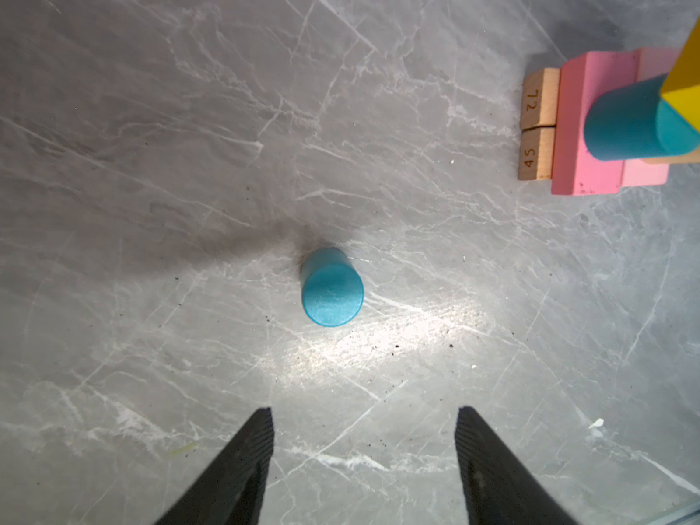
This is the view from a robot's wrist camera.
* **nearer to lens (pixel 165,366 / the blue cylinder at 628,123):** blue cylinder at 628,123
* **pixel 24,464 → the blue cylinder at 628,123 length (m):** 0.322
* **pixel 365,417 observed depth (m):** 0.186
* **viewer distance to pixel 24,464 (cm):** 16.1
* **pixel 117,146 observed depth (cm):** 13.4
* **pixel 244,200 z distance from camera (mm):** 147
